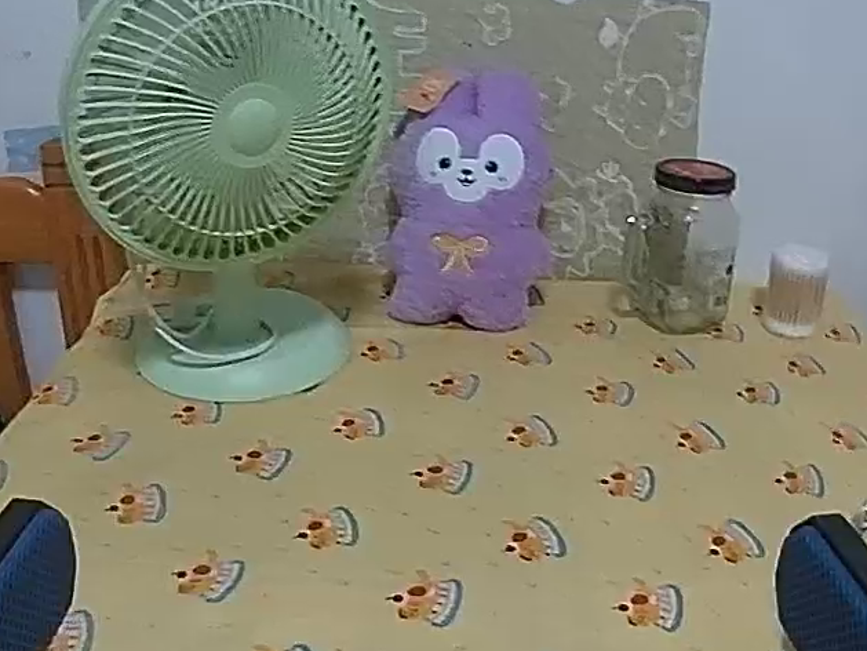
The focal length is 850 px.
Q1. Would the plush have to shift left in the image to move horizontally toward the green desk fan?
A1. Yes.

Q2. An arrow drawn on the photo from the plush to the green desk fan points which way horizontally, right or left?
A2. Left.

